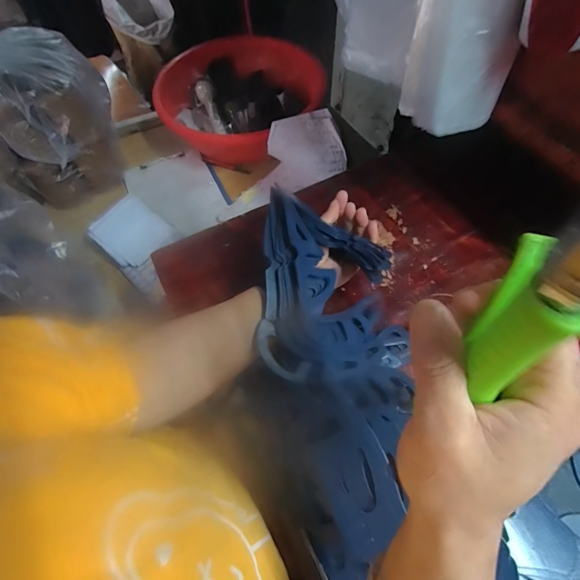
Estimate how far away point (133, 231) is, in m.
0.69
